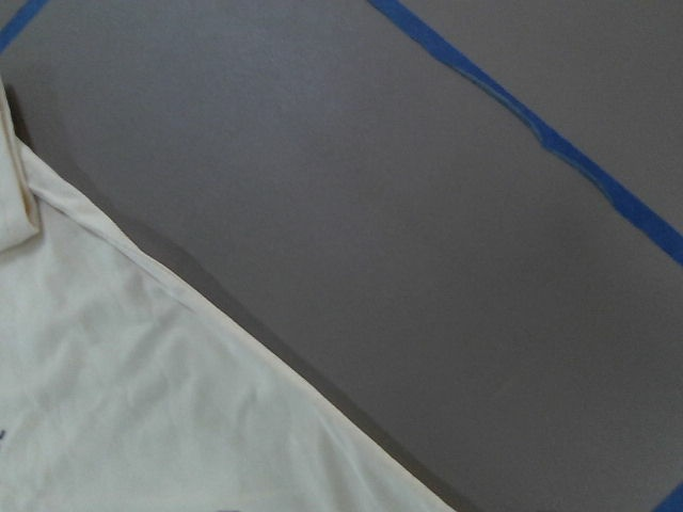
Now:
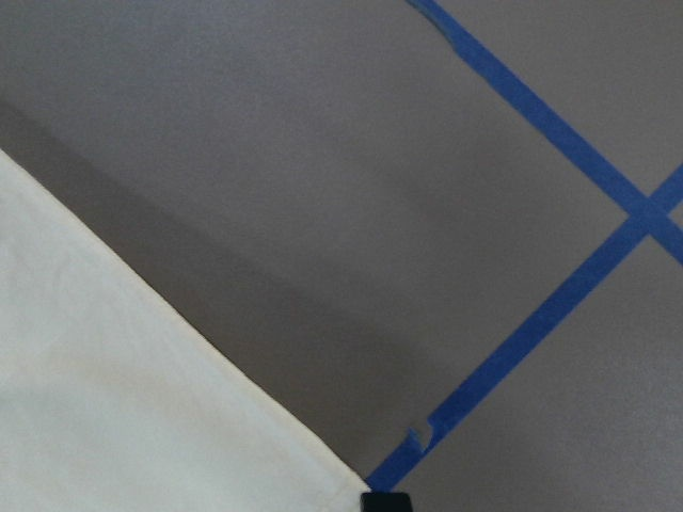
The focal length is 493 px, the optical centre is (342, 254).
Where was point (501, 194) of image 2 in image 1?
[664, 343]
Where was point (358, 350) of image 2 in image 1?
[527, 493]
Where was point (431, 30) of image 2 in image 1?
[587, 184]
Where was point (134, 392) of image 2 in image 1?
out of view
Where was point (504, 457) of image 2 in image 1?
out of view
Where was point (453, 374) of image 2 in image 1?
out of view
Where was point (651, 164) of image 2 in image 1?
out of view
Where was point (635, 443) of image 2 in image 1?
out of view
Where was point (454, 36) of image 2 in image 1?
[610, 190]
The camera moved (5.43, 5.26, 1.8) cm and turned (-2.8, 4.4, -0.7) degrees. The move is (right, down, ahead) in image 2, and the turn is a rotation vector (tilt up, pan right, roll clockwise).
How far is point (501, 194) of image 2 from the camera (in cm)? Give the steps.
Same point in image 1: (664, 343)
Lens distortion: small
With the camera's turn undone = (664, 343) rotated by (2.8, -4.4, 0.7) degrees = (609, 318)
Shift in y = 318 - 194 = 124 px
Pixels from centre = 318 - 254 = 64 px
Depth = (focal length × move down - pixels from centre × move ahead) / shift = (493 × 5.26 - 64 × 1.8) / 124 = (2593.18 - 115.2) / 124 = 2477.98 / 124 = 20.0 cm
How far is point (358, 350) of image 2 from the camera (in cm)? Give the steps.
Same point in image 1: (527, 493)
Lens distortion: small
With the camera's turn undone = (527, 493) rotated by (2.8, -4.4, 0.7) degrees = (479, 460)
Shift in x = 479 - 358 = 121 px
Pixels from centre = 479 - 342 = 137 px
Depth = (focal length × move right - pixels from centre × move ahead) / shift = (493 × 5.43 - 137 × 1.8) / 121 = (2676.99 - 246.6) / 121 = 2430.39 / 121 = 20.1 cm
